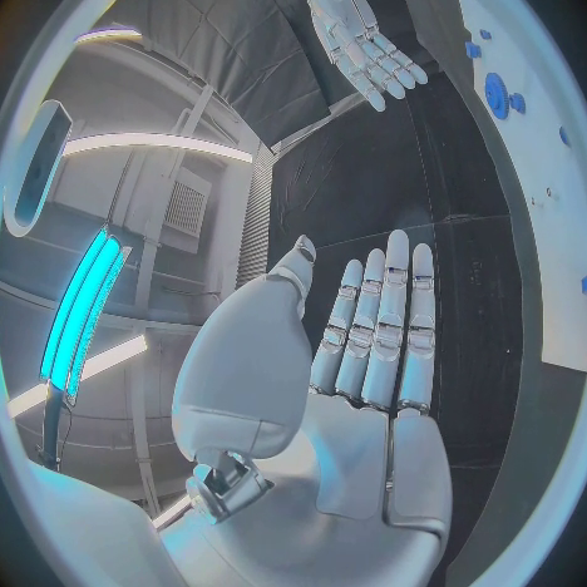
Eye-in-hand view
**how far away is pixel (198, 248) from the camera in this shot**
74.2 inches

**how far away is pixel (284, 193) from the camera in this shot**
46.5 inches

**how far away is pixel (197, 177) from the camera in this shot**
71.8 inches

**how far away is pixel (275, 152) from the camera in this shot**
53.6 inches

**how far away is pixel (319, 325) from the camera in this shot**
32.9 inches

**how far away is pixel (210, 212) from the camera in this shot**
75.6 inches

